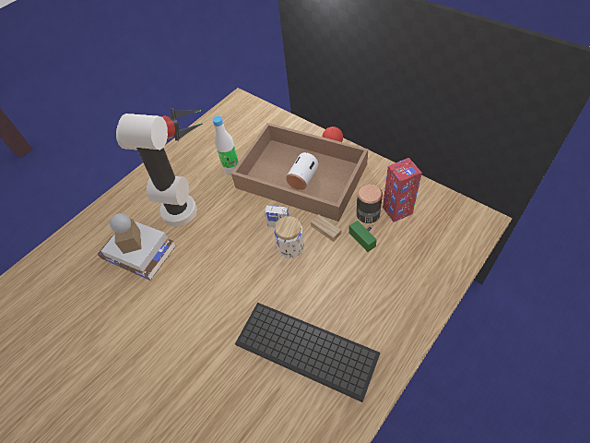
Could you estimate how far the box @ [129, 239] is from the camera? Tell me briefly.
Maybe 125 centimeters.

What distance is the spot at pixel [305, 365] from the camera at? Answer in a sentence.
The camera is 110 centimeters from the spot at pixel [305, 365].

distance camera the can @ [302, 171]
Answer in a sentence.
Its depth is about 141 centimeters.

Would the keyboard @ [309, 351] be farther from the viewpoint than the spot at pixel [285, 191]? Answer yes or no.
No.

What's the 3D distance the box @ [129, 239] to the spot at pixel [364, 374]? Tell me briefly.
Best guess: 75 centimeters.

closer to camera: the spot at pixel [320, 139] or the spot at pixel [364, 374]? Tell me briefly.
Going with the spot at pixel [364, 374].

